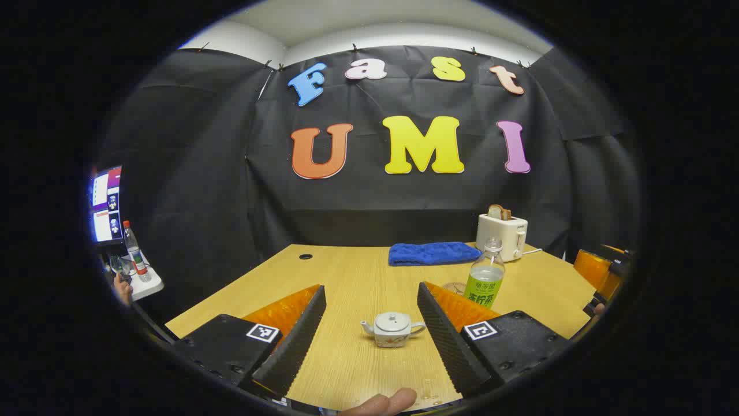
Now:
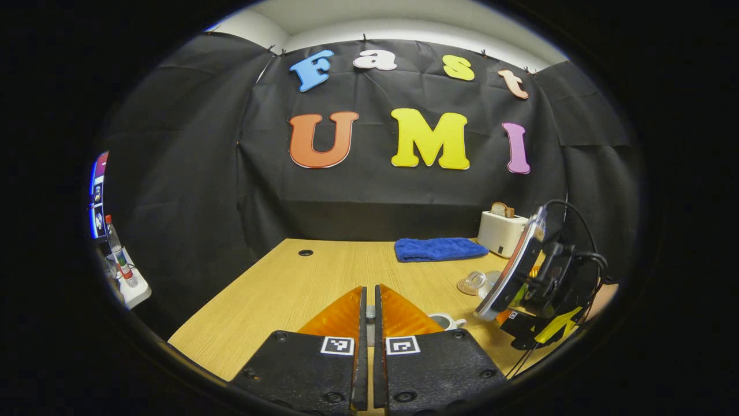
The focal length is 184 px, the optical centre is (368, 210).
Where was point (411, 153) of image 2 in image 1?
[404, 160]
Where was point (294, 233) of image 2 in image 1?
[299, 239]
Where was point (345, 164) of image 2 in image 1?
[342, 174]
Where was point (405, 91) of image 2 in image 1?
[396, 98]
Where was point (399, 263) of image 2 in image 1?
[389, 267]
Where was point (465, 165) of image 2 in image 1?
[459, 168]
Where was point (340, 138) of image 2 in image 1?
[336, 149]
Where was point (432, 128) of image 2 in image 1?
[423, 133]
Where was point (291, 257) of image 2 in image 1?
[291, 261]
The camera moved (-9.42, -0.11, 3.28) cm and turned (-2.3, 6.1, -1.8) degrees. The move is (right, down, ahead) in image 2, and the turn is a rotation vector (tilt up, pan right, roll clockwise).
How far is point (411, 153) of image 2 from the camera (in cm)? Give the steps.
Match in image 1: (404, 160)
Lens distortion: too large to triangulate
Estimated depth ≈ 69.2 cm
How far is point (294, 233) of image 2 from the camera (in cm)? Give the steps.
Match in image 1: (299, 239)
Lens distortion: small
Corrected for the turn = (299, 239) rotated by (2.3, -6.1, 1.8) degrees = (275, 230)
Parallax in x = 275 − 294 = -19 px
Pixels from centre = 275 − 368 = -93 px
Depth = (focal length × move right − pixels from centre × move ahead) / parallax = (184 × (-9.42) − (-93) × 3.28) / (-19) = (-1733.28 − (-305.04)) / (-19) = -1428.24 / (-19) = 75.2 cm
